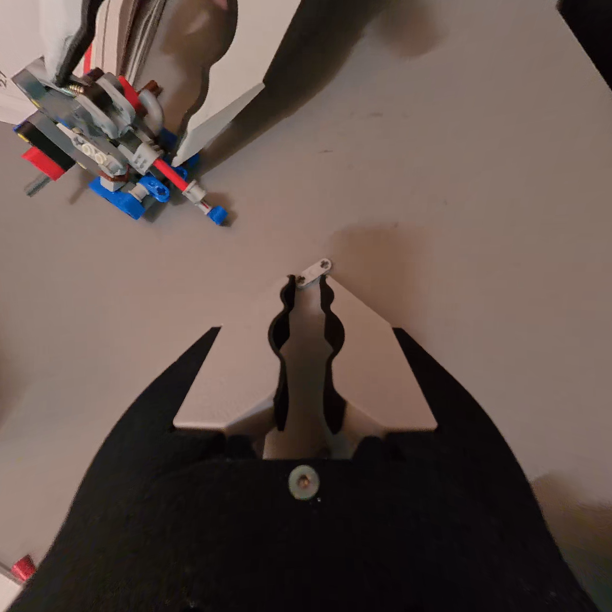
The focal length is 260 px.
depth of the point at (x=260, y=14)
roughly 4.5 inches

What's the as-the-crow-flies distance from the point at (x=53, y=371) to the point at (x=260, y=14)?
roughly 8.6 inches

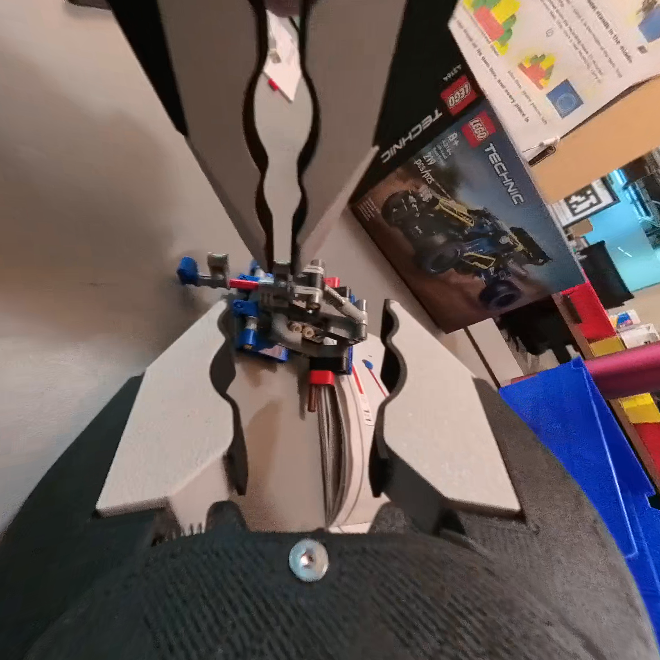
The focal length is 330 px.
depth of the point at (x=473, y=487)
roughly 2.6 inches

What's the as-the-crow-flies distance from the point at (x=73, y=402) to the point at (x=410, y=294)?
roughly 13.2 inches

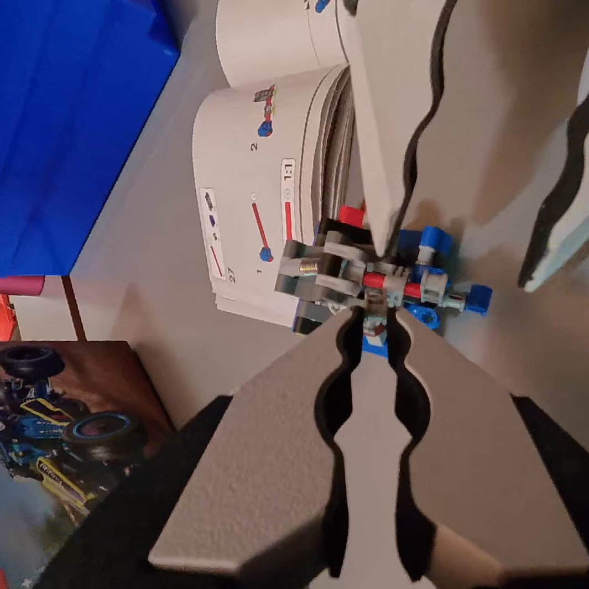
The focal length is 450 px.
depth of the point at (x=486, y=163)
roughly 7.1 inches

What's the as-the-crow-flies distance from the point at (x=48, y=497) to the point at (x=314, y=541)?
roughly 10.2 inches

